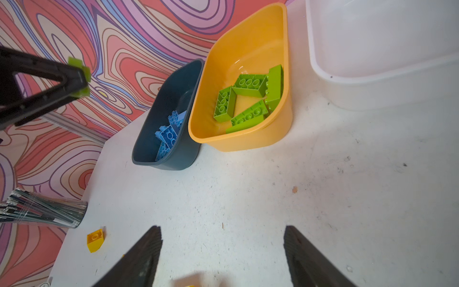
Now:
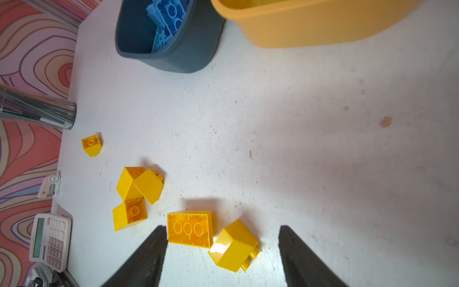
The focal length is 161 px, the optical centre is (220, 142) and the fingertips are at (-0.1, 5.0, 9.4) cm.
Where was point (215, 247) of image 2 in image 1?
out of view
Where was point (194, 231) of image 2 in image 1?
out of view
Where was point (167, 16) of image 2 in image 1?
[167, 138]
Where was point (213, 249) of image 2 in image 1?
out of view
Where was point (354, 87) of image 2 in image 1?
[275, 170]
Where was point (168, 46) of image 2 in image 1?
[167, 155]
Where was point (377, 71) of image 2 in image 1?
[284, 160]
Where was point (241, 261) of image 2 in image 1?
out of view
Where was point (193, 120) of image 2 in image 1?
[183, 204]
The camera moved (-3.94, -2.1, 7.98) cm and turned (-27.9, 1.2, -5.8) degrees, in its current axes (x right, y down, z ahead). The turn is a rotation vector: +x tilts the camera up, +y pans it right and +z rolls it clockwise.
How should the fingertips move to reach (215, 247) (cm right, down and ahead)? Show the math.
In image 1: out of view, so can't triangulate
Depth ≈ 15.0 cm
Right of the camera ≈ -0.4 cm
Down from the camera ≈ 9.1 cm
From the fingertips = (right, down, depth) - fingertips = (-0.4, 9.1, 15.0) - (-0.1, 5.0, 9.4) = (-0.3, 4.1, 5.6) cm
Between the fingers? no
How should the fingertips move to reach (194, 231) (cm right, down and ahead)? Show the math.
In image 1: out of view, so can't triangulate
Depth ≈ 17.8 cm
Right of the camera ≈ -2.8 cm
Down from the camera ≈ 9.2 cm
From the fingertips = (right, down, depth) - fingertips = (-2.8, 9.2, 17.8) - (-0.1, 5.0, 9.4) = (-2.7, 4.2, 8.4) cm
Between the fingers? no
